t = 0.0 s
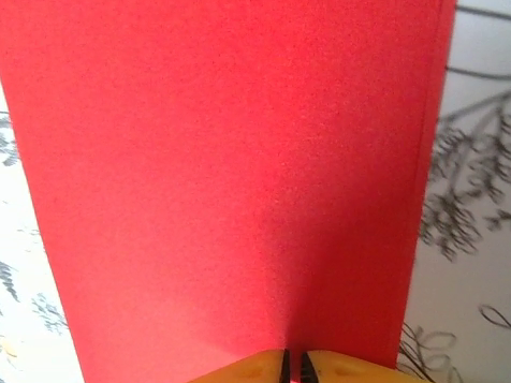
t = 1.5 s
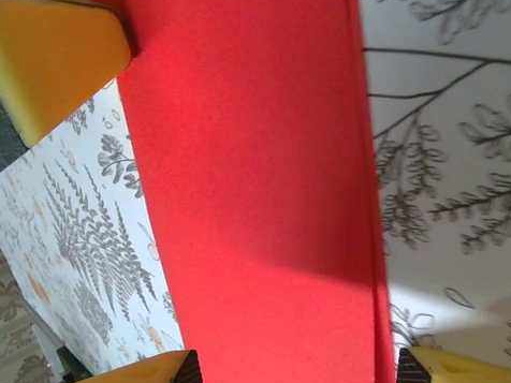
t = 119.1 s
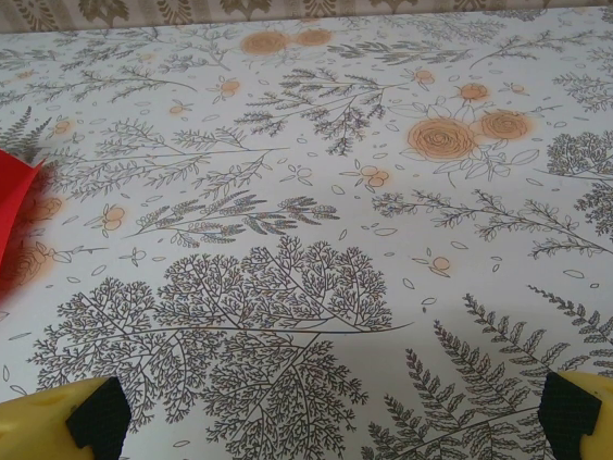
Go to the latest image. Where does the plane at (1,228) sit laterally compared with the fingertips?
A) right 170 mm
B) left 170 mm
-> B
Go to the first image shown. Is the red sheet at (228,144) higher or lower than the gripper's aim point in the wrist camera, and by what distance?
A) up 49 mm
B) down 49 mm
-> A
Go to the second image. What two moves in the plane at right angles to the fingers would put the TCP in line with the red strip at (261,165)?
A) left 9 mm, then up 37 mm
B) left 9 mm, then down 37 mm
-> A
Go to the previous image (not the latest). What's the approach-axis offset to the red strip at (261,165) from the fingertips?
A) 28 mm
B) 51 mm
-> A
